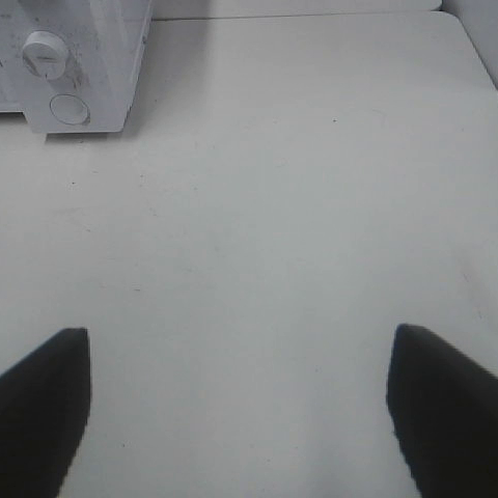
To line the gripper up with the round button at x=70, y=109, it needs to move 15.4 cm left.
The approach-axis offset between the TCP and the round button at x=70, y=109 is 40.9 cm.
